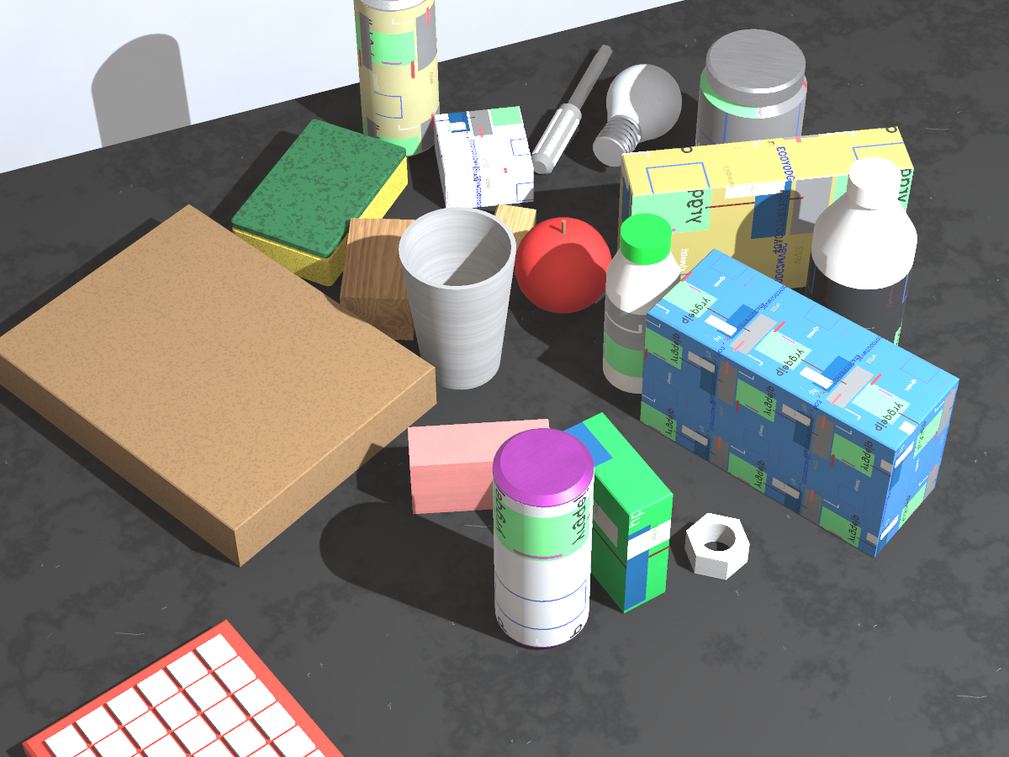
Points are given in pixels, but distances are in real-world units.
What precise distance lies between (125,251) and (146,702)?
331mm

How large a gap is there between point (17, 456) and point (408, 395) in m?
0.240

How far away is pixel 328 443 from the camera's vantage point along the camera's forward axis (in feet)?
4.116

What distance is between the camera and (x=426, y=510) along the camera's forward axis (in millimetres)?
1262

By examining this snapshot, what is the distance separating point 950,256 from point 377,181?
37.9 cm

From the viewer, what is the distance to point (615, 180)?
4.774ft

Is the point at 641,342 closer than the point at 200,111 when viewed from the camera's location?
Yes

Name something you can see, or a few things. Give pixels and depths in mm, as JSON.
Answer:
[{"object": "screwdriver", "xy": [567, 118], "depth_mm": 1471}, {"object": "cup", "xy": [459, 313], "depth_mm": 1266}]

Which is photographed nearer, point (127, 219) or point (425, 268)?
point (425, 268)

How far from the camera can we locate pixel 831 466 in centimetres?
121.3

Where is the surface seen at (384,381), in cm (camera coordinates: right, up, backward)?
(-7.2, -0.2, -128.7)

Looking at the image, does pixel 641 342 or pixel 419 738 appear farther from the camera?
pixel 641 342

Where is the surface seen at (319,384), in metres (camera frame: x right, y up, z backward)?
(-0.111, -0.004, -1.286)

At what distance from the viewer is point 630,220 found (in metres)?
1.259

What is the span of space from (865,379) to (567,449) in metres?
0.191

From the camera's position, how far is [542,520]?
1109 mm

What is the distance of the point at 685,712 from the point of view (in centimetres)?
117.0

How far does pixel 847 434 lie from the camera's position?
3.891ft
